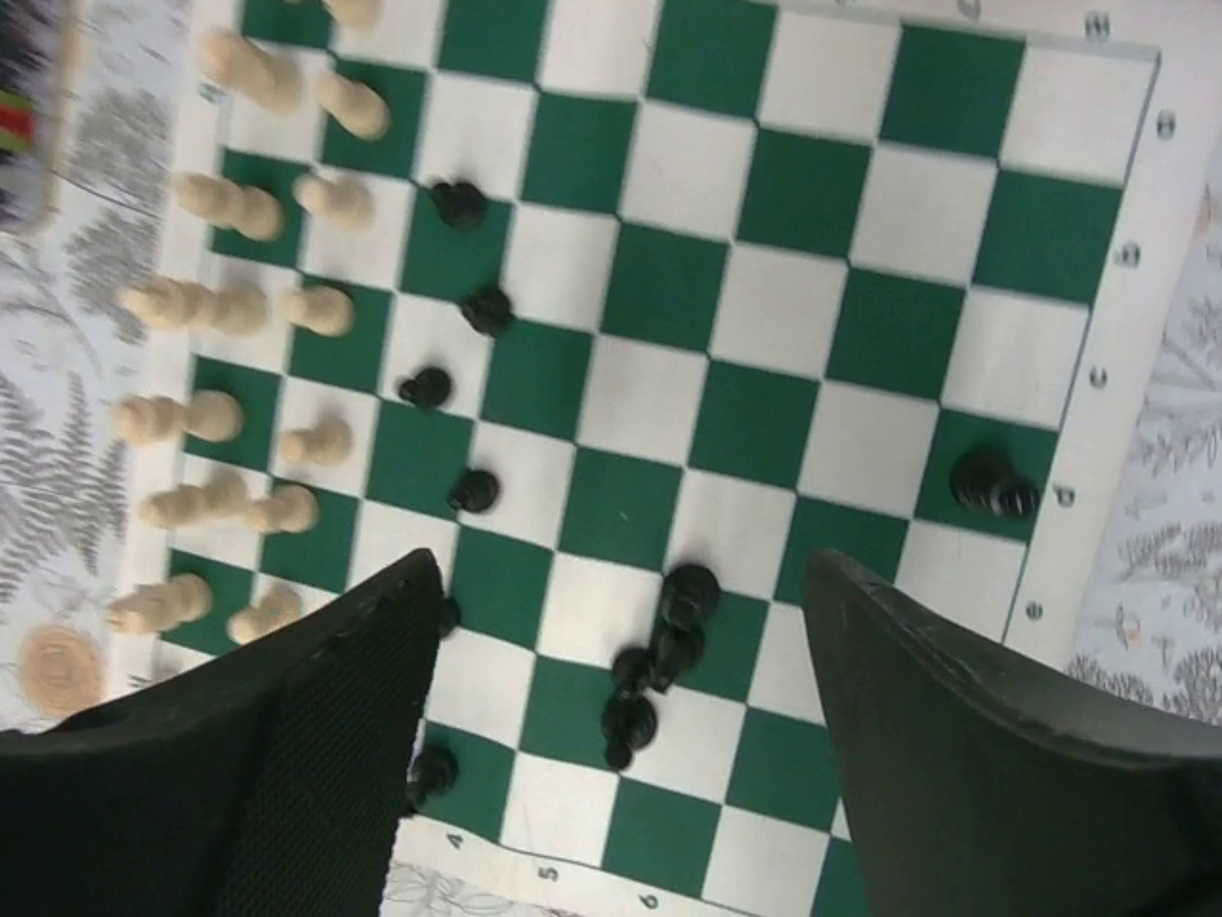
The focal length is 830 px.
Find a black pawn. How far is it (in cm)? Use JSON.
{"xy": [470, 497], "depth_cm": 27.7}
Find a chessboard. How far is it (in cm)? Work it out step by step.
Pixel: (764, 243)
Edge pixels: (134, 457), (1123, 457)
Size in pixels = 1123 - 134 = 989 px
Real size ≈ 34.2 cm
Distance from the camera = focal length · real size / size in pixels = 830 · 34.2 / 989 = 28.7 cm
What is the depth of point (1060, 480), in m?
0.254
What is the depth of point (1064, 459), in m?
0.253
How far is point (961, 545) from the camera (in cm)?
26.1
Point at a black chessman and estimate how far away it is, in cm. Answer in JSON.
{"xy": [629, 721], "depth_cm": 27.8}
